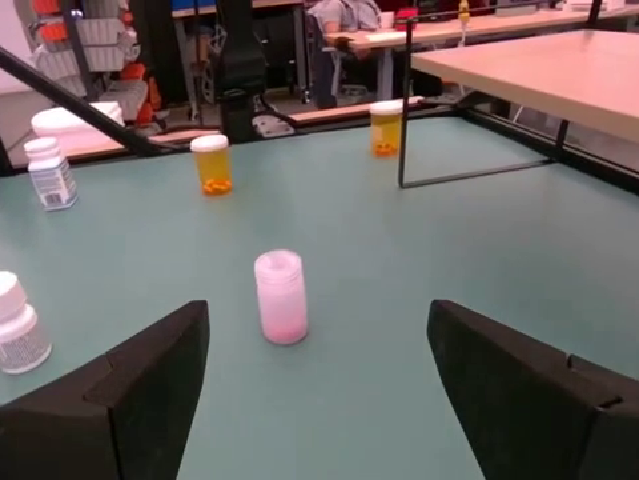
Pushing the small white-labelled bottle at (0,311) from its right side in the image, would it travel toward the middle or the edge of the photo?
The edge
If a tool must reach the small pink translucent bottle at (278,272) from the side facing the small white-labelled bottle at (0,311), is that left or right, from the camera's view?
Left
